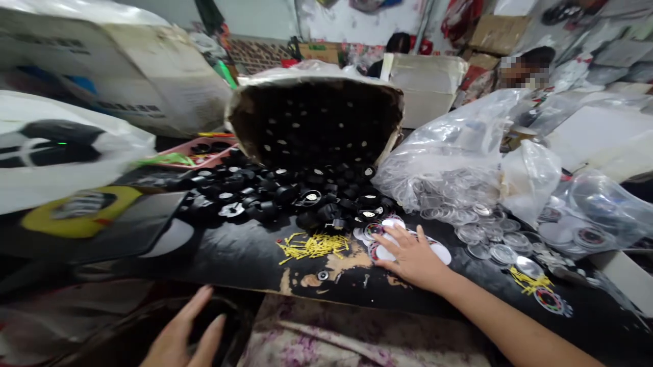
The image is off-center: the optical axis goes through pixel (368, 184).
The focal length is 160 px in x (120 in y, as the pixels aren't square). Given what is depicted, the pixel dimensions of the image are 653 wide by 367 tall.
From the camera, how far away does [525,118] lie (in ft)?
3.30

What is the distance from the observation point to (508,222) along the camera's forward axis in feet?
1.39

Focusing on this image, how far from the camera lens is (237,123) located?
36.8 centimetres

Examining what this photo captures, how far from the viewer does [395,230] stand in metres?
0.35

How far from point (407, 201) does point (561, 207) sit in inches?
14.42

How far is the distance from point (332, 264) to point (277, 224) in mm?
167

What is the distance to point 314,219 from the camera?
334mm

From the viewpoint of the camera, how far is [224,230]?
34.8 centimetres

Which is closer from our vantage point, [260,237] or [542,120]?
[260,237]

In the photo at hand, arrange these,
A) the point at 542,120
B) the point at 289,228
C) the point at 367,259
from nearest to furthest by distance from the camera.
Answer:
1. the point at 367,259
2. the point at 289,228
3. the point at 542,120

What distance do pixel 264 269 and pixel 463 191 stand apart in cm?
49.8

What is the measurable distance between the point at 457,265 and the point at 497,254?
101 mm

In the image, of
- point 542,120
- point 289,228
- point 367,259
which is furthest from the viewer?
point 542,120

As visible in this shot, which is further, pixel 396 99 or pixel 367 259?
pixel 396 99

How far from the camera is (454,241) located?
1.264 ft

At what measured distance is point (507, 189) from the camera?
0.42 meters

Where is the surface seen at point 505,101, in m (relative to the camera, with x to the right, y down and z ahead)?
(0.228, -0.183, 0.273)

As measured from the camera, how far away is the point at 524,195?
365 mm

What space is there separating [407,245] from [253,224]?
0.33m

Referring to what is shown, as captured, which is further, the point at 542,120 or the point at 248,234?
the point at 542,120

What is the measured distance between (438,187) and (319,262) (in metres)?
0.37

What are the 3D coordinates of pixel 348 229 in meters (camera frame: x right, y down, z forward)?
(-0.044, 0.141, 0.364)

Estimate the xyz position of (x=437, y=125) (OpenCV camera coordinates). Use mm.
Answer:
(140, -157, 335)
